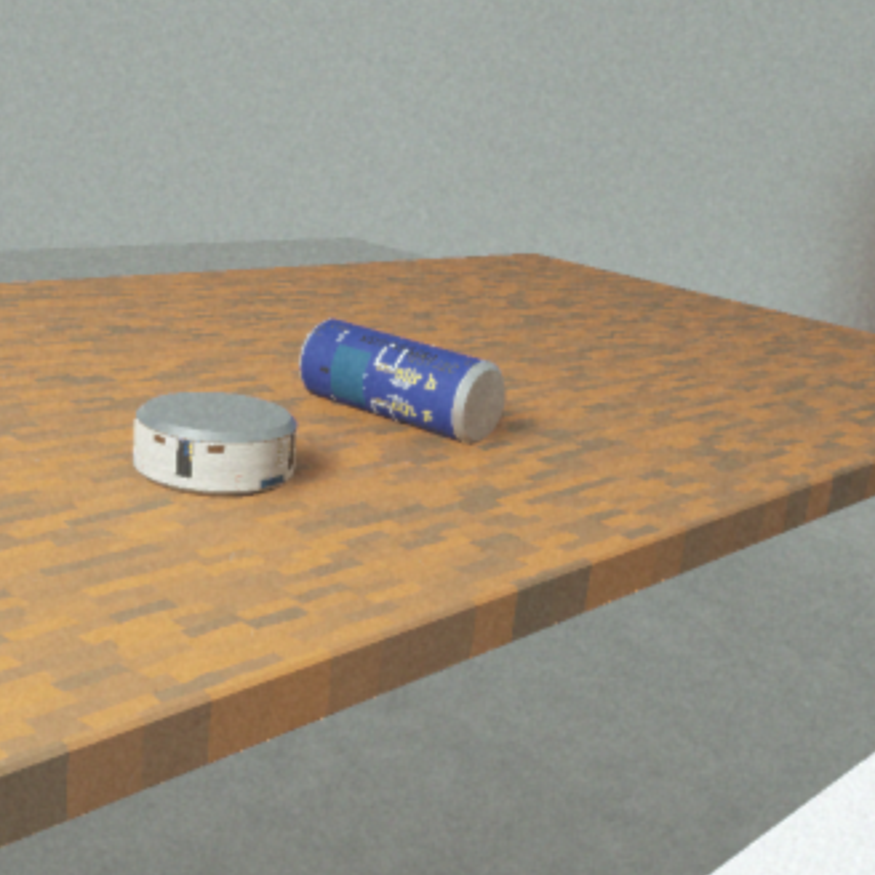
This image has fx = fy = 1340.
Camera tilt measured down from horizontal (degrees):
16 degrees
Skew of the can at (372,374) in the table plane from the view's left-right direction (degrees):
37 degrees
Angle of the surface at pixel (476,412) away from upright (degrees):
0 degrees
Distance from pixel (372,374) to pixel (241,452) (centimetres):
18cm
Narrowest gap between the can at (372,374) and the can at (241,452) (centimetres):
10cm
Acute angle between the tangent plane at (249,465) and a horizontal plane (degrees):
90 degrees
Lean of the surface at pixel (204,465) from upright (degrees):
0 degrees
